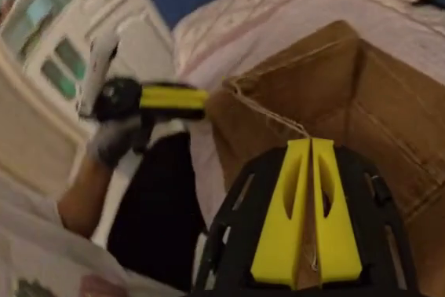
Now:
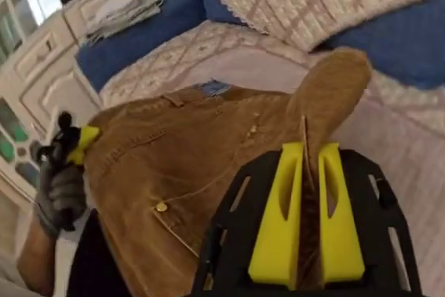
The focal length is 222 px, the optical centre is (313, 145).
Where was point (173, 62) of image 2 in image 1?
[254, 2]
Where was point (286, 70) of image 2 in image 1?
[386, 19]
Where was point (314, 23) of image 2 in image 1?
out of view
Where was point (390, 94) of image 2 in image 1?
out of view
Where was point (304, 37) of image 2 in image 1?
out of view
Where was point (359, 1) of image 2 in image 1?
out of view
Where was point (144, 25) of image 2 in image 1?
out of view
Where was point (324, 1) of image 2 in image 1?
out of view
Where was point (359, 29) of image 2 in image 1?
out of view
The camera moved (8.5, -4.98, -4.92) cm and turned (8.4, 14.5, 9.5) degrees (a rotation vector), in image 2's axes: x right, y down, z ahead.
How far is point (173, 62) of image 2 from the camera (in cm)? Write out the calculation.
In image 1: (254, 2)
Lens distortion: too large to triangulate
Depth by eye ≈ 74.4 cm
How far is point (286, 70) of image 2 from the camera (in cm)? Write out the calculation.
In image 1: (386, 19)
Lens distortion: too large to triangulate
Depth by eye ≈ 59.6 cm
